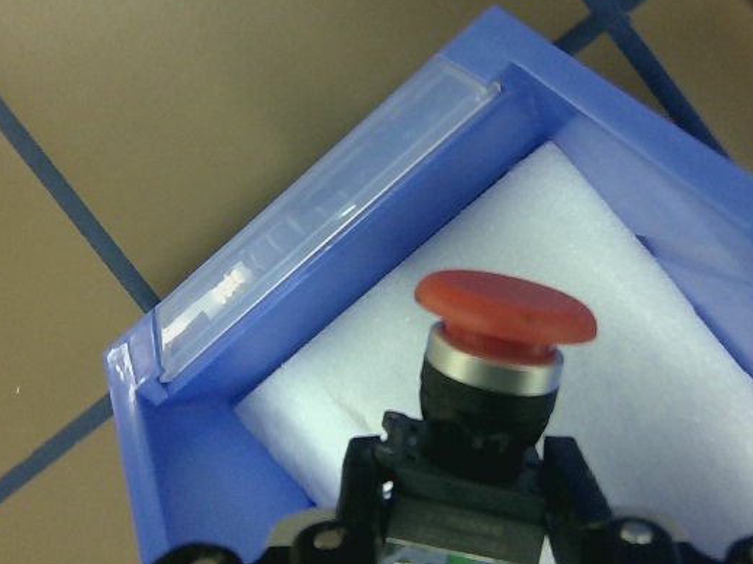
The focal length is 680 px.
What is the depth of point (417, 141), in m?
0.23
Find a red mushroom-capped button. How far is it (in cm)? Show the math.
Pixel: (499, 318)
Endpoints: (420, 304), (595, 333)
Apparent size = √((595 - 420)² + (333 - 304)²) = 177 px
Actual size ≈ 3.9 cm
Distance = focal length · actual size / apparent size = 680 · 3.9 / 177 = 15.0 cm
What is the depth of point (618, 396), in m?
0.28
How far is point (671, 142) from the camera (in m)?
0.19
